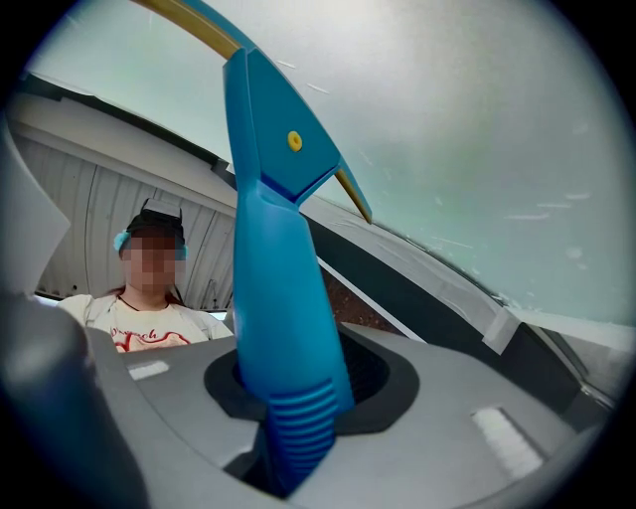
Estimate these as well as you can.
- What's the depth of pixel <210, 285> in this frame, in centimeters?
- Approximately 200.4 cm.
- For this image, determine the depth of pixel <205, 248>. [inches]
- Pixel <205, 248> sits about 67.0 in away.
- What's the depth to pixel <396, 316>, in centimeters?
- Somewhere near 23.7 cm.
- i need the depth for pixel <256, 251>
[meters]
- It's about 0.065 m away.
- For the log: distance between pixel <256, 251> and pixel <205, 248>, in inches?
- About 85.3 in apart.
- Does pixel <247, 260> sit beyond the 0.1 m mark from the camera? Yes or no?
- No.
